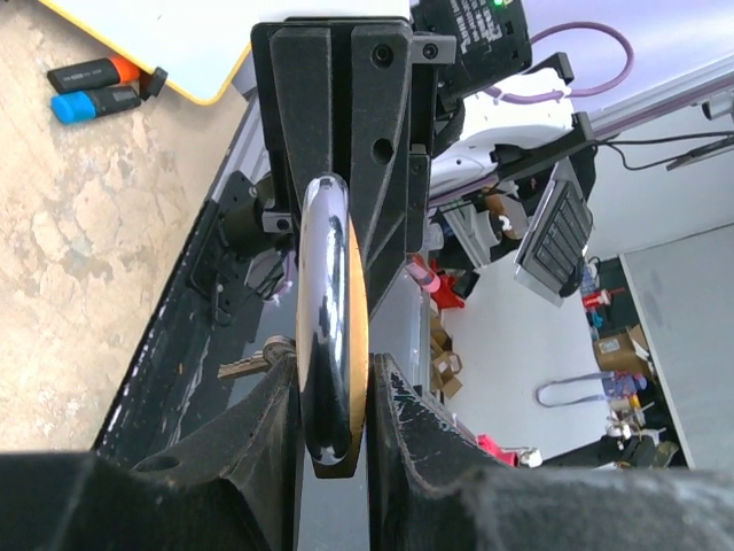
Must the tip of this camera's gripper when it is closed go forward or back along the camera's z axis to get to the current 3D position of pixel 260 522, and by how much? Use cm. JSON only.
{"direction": "back", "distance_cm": 6.7}

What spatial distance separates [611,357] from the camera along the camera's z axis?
293.1 centimetres

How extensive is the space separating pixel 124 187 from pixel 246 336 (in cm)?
20.9

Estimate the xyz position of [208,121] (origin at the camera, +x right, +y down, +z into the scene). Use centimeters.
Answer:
(-21.1, -20.5, 65.4)

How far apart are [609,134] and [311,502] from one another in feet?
2.227

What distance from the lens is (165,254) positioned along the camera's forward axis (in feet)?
1.725

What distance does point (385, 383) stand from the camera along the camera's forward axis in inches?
4.47

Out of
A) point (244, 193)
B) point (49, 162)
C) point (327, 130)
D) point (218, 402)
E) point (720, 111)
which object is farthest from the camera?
point (720, 111)

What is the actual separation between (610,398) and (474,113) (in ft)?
8.713

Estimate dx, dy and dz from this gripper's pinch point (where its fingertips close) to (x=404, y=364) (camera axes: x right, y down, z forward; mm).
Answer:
(78, 140, 777)

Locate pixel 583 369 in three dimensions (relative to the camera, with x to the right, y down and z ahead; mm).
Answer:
(1203, 520, 2732)

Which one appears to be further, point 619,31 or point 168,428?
point 619,31

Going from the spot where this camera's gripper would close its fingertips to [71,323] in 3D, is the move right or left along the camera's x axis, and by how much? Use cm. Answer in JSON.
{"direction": "left", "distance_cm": 24.3}

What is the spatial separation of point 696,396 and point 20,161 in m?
3.237

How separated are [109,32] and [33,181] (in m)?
0.184

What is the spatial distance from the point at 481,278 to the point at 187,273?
307.6 cm

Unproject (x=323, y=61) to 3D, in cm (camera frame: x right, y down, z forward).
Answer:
(-1.5, -7.6, 17.6)

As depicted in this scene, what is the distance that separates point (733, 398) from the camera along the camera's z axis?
2.634 m

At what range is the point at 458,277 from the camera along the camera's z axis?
10.788 ft

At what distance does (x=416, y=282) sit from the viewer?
1.096m

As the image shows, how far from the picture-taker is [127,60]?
535 mm

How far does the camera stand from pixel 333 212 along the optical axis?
0.121 metres

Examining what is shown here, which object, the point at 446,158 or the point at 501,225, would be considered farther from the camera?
the point at 501,225

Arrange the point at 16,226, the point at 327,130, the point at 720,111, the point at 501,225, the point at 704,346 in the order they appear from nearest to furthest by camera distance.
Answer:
the point at 327,130 < the point at 16,226 < the point at 720,111 < the point at 501,225 < the point at 704,346

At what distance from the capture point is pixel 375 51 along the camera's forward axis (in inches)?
6.90

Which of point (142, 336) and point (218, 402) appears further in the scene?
point (218, 402)

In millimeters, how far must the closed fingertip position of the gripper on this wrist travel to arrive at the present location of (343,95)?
100
